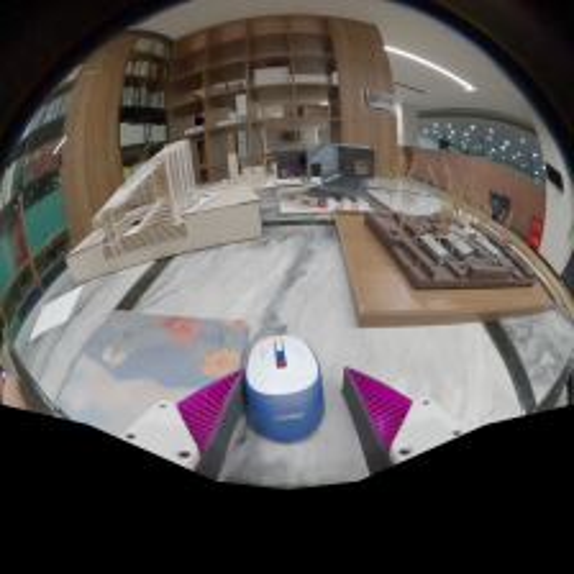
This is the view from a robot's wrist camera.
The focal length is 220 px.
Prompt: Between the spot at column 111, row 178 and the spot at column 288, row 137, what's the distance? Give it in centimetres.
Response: 497.0 centimetres

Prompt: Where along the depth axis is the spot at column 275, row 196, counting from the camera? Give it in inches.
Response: 33.9 inches

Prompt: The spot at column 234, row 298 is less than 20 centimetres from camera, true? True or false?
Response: False

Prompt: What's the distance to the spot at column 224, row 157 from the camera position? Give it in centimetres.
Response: 294.6 centimetres

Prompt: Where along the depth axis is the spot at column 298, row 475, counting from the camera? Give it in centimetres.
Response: 12.4 centimetres

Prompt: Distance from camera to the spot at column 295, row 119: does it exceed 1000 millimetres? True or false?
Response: True

